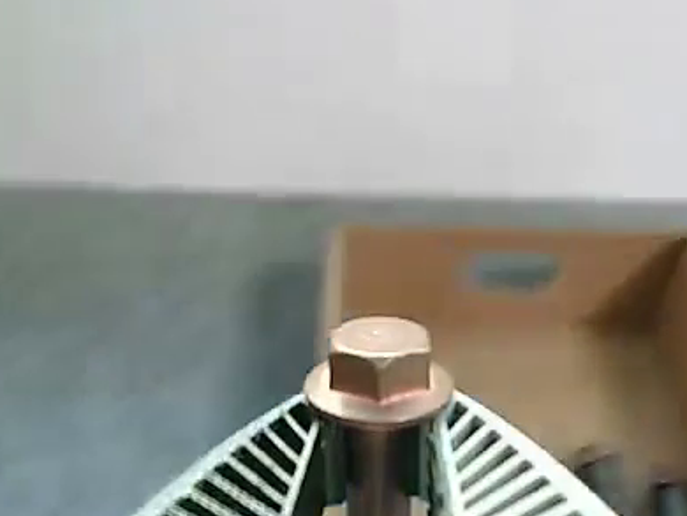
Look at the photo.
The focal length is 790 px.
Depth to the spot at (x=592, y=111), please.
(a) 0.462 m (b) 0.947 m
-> a
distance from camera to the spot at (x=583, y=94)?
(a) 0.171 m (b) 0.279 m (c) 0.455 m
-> c
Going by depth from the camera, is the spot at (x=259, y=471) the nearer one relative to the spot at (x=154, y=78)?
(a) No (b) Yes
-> b
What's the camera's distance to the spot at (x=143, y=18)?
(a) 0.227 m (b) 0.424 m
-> b
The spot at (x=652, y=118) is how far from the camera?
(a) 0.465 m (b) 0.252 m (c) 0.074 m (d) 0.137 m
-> a
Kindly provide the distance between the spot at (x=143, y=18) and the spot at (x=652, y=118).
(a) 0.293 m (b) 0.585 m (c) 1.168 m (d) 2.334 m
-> a
